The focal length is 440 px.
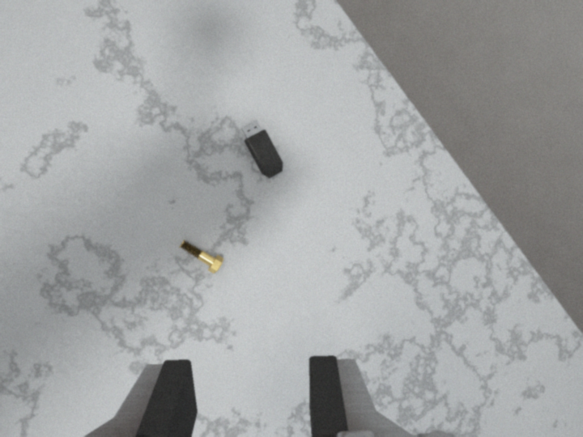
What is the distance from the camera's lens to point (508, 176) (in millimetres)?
829

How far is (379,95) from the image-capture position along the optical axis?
387 mm

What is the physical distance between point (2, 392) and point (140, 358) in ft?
0.310

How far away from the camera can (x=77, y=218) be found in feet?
1.067

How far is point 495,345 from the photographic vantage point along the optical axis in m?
0.421

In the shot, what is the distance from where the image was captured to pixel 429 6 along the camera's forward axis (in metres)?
0.689

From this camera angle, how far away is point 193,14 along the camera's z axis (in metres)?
0.345

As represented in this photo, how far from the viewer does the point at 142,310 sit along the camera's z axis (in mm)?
338

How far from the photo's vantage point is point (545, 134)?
691 mm

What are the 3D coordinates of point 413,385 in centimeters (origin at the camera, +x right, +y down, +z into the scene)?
(11.0, 15.1, 39.8)

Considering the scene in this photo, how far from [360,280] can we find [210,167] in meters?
0.159

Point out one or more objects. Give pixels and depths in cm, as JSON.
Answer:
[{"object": "bolt", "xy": [203, 256], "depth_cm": 33.9}, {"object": "plug", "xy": [262, 150], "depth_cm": 35.3}]

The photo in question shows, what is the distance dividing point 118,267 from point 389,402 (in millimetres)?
259

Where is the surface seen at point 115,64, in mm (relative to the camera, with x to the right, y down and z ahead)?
(-132, -115, 331)

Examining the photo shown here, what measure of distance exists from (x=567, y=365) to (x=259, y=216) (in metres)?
0.347

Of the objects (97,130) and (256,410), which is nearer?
(97,130)

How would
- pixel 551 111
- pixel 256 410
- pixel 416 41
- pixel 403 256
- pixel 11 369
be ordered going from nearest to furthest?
1. pixel 11 369
2. pixel 256 410
3. pixel 403 256
4. pixel 551 111
5. pixel 416 41

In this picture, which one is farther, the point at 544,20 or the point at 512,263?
the point at 544,20
